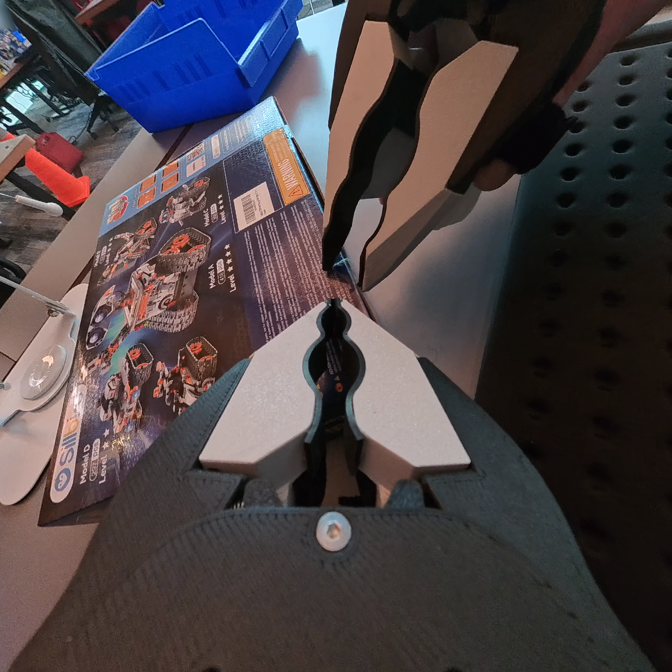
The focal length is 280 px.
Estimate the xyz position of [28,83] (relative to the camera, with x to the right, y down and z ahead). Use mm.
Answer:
(-3701, -3032, 3390)

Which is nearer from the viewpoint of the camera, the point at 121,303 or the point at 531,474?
the point at 531,474

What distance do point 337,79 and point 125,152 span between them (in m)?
0.616

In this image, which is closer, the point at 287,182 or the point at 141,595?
the point at 141,595

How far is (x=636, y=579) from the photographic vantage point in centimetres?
10.2

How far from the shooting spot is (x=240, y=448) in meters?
0.067

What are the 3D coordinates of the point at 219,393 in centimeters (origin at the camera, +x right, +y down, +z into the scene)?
(-3.4, 1.7, 8.2)

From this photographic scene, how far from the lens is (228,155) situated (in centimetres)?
26.1

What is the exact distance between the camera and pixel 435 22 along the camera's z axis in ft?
0.379

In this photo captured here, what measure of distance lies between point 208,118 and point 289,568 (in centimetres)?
60.2

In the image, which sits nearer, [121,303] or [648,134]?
[648,134]

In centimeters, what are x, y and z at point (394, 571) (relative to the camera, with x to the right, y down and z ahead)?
(0.9, 3.7, 4.4)

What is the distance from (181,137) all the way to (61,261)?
27.5 centimetres

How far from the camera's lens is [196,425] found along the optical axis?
0.073 metres

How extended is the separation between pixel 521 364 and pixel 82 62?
14.058 feet

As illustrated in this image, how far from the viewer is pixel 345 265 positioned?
0.535ft

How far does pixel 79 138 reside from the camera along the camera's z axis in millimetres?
3370

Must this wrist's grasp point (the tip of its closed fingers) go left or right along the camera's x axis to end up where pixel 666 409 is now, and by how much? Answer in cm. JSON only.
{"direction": "right", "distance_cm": 13.8}

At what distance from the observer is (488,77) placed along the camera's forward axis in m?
0.092

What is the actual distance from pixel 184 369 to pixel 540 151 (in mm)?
207

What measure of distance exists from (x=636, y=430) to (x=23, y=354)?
56.7 centimetres

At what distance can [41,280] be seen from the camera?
0.433 meters

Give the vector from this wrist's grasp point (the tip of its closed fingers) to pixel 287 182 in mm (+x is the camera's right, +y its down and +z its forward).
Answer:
(-37, -100, 60)

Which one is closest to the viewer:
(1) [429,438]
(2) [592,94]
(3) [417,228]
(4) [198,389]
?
(1) [429,438]

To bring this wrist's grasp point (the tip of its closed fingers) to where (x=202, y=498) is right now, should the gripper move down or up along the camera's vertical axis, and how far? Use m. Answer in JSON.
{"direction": "down", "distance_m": 0.049}

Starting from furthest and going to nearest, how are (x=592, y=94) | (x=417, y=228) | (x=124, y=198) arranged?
(x=124, y=198)
(x=592, y=94)
(x=417, y=228)

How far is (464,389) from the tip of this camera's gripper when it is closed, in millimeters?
91
